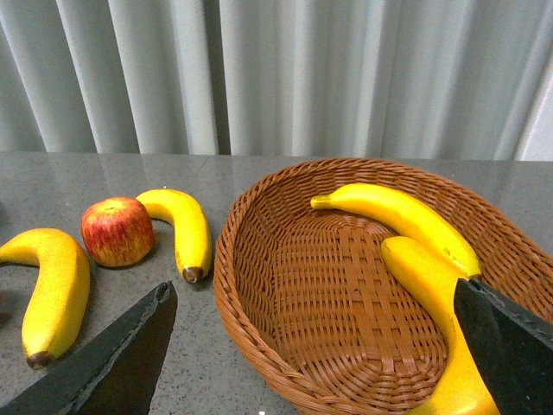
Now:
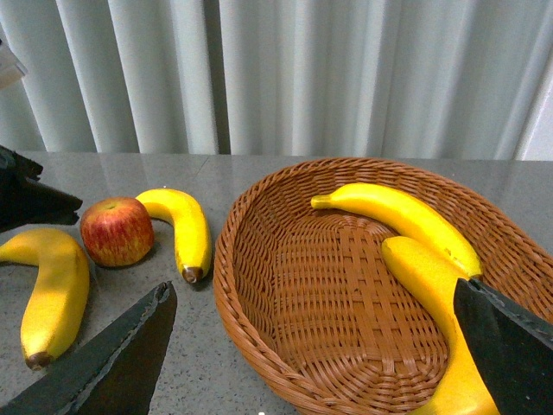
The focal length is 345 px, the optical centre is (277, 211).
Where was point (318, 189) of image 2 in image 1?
[318, 190]
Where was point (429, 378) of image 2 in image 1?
[429, 377]
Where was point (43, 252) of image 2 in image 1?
[44, 252]
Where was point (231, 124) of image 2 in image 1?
[231, 124]
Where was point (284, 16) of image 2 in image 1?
[284, 17]
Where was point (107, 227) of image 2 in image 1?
[108, 228]
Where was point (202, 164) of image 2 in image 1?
[202, 165]
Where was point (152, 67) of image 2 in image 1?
[152, 67]
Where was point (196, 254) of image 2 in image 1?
[196, 254]
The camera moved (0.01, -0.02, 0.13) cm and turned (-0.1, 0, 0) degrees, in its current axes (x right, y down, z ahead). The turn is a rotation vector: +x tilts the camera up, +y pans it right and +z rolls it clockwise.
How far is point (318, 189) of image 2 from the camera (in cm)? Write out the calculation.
In image 1: (318, 190)
Lens distortion: small
Corrected for the turn = (318, 190) rotated by (0.1, 0, 0) degrees = (318, 189)
Parallax in x = 318 - 318 = 0 px, too small to triangulate
Depth by eye ~ 41.9 cm
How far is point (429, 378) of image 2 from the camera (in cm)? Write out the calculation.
In image 1: (429, 377)
Lens distortion: small
Corrected for the turn = (429, 377) rotated by (0.1, 0, 0) degrees = (429, 376)
Parallax in y = 376 - 378 = -2 px, too small to triangulate
Depth by eye ~ 23.5 cm
